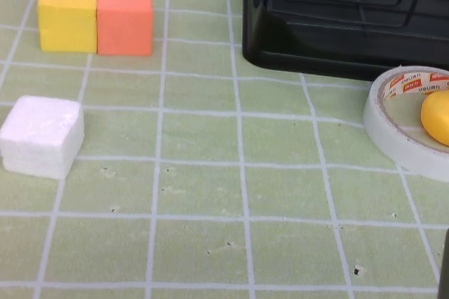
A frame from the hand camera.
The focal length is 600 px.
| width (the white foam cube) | 4 cm |
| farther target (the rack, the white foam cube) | the rack |
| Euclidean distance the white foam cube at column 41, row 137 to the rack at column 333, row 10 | 25 cm |
